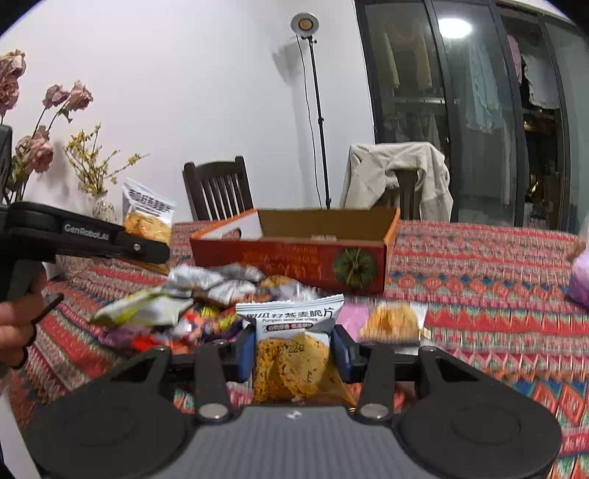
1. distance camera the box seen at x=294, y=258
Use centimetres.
37.2 centimetres.
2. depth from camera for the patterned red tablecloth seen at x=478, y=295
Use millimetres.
Roughly 298 millimetres from the viewpoint.
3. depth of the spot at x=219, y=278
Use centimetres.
33.4 centimetres.
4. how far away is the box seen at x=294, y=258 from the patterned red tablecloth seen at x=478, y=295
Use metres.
The distance is about 0.256 metres.
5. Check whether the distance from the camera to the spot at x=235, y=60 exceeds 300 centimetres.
no
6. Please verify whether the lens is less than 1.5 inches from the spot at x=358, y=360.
no
